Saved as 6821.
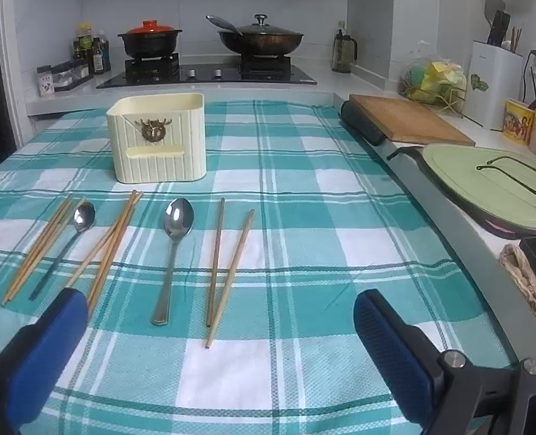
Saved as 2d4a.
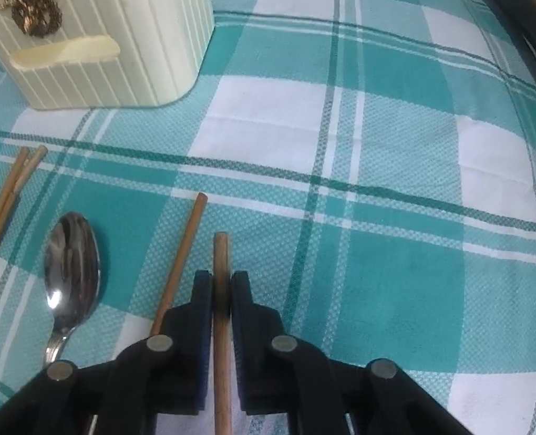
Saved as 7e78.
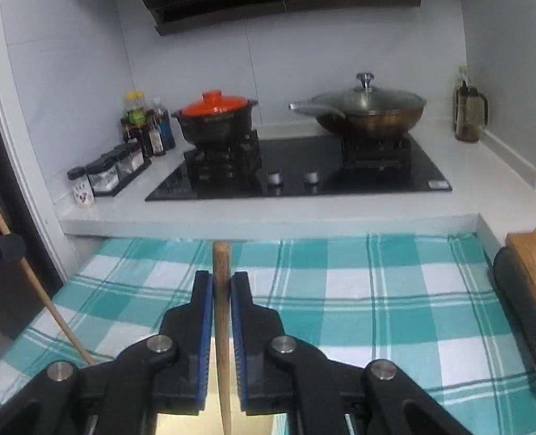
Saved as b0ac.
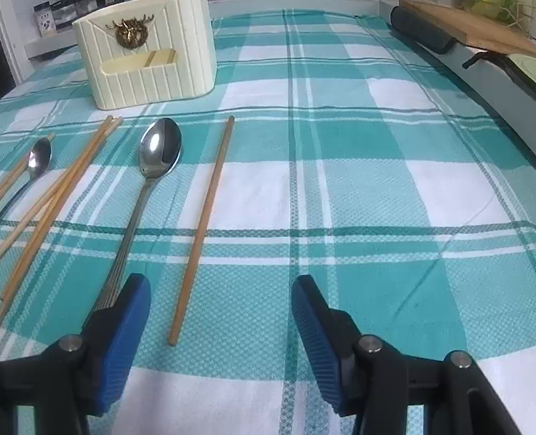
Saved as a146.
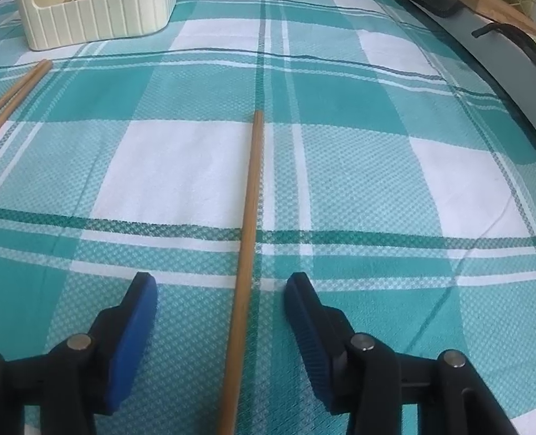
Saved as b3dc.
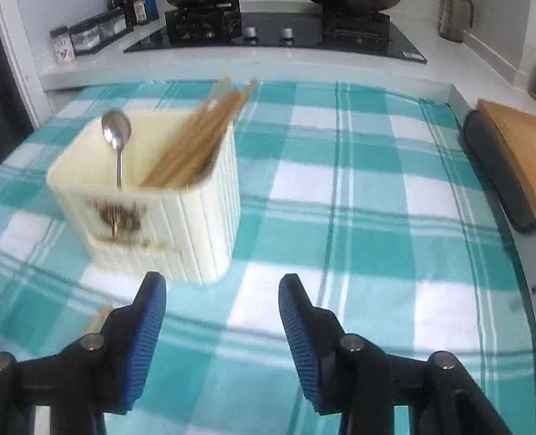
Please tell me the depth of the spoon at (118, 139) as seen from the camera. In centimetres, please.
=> roughly 32.0 cm
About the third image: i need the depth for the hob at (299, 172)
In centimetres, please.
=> roughly 81.1 cm
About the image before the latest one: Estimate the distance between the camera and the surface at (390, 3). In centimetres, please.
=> roughly 41.2 cm
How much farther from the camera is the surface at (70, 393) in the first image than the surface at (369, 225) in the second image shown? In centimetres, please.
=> 3.3 cm
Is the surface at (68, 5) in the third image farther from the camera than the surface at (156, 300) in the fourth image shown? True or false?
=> true
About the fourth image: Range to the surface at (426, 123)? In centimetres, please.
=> roughly 30.0 cm
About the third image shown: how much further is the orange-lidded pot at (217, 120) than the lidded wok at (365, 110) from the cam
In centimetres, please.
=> roughly 12.4 cm
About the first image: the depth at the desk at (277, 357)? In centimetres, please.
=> roughly 27.2 cm
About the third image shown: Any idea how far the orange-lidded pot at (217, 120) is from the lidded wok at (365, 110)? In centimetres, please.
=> roughly 37.3 cm
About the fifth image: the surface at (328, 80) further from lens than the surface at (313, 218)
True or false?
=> true
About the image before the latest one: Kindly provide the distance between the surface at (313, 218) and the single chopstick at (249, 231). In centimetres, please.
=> roughly 3.1 cm
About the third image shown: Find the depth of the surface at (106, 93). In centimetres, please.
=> roughly 94.5 cm
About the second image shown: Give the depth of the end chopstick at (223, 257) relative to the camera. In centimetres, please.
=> roughly 13.3 cm
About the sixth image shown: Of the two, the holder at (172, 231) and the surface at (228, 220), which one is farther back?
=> the surface at (228, 220)
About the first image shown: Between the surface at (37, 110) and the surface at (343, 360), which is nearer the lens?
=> the surface at (343, 360)
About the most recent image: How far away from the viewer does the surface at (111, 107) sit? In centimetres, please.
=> roughly 58.8 cm
